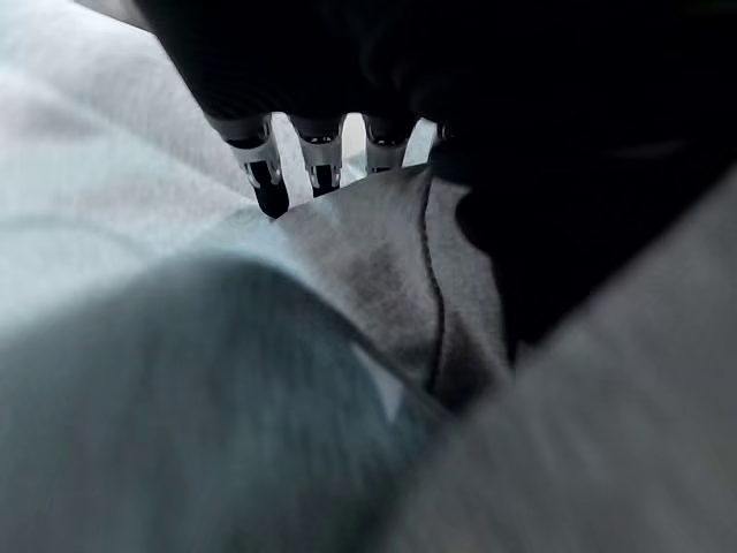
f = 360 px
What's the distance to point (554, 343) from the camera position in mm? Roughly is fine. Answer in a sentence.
Its depth is about 70 mm.
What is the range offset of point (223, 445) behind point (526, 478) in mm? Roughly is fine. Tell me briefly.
Looks like 23 mm.
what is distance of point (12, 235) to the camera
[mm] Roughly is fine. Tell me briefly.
Looks like 208 mm.
